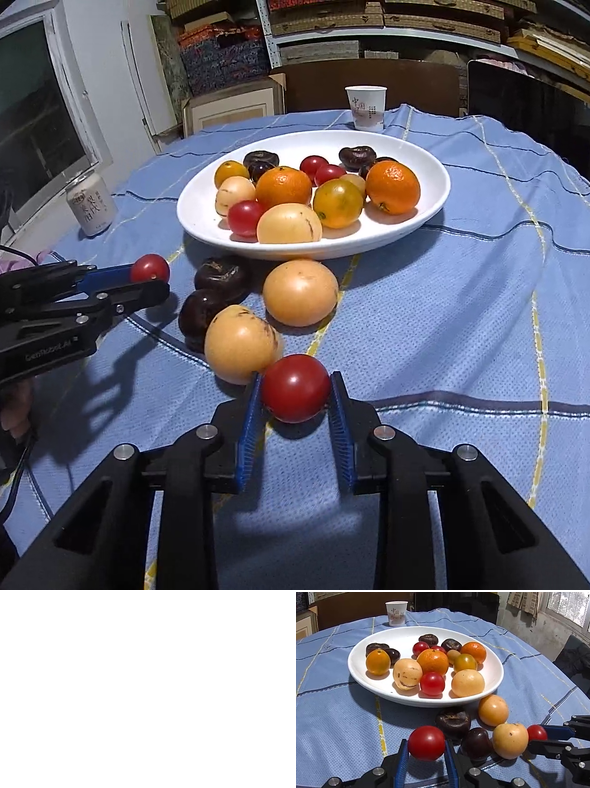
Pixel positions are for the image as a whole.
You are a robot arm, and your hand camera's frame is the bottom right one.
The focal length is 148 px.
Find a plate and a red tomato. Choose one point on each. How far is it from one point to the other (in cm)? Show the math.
Plate: pixel (370, 686), depth ≈ 15.1 cm
Red tomato: pixel (427, 742), depth ≈ 10.6 cm
Difference in the image plane ≈ 7.8 cm
Depth difference = 15.1 − 10.6 = 4.5 cm
Distance = √(difference in the image plane² + depth difference²) = √(7.8² + 4.5²) = 9.0 cm
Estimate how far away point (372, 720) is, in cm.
16.6
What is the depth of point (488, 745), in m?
0.129
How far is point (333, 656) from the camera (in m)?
0.277
